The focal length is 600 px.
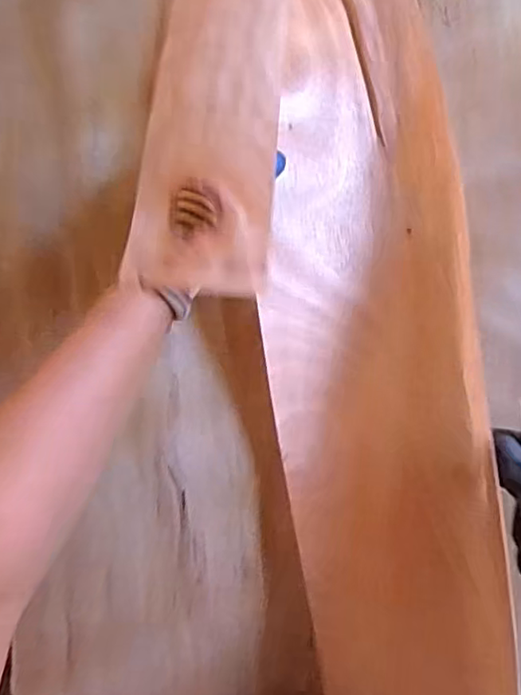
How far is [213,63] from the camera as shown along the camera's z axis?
1.271 feet

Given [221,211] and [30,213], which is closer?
[221,211]

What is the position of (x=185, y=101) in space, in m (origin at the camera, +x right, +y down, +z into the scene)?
(-0.049, -0.166, 0.394)

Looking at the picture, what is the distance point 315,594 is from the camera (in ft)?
1.59

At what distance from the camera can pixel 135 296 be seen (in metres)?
0.39

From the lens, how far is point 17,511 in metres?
0.34

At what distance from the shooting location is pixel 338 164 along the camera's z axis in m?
0.50

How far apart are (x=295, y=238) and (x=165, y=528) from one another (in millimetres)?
261

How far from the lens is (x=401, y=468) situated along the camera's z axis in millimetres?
471

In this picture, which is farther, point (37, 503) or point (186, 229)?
point (186, 229)

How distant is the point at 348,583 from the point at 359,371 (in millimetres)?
158

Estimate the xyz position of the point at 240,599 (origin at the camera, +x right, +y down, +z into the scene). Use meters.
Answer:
(-0.011, 0.196, 0.517)

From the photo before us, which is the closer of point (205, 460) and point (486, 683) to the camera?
point (486, 683)

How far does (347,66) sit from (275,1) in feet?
0.49

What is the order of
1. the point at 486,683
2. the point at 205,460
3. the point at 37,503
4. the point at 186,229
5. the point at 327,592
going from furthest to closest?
1. the point at 205,460
2. the point at 327,592
3. the point at 486,683
4. the point at 186,229
5. the point at 37,503

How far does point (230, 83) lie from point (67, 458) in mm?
250

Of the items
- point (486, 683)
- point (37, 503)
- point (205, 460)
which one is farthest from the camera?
point (205, 460)

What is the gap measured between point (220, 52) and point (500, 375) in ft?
1.08

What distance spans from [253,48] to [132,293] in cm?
17.8

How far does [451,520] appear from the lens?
450 mm

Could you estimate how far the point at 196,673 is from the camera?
0.53m

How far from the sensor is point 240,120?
1.256 feet

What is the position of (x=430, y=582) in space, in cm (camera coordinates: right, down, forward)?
(12.7, 16.7, 45.4)
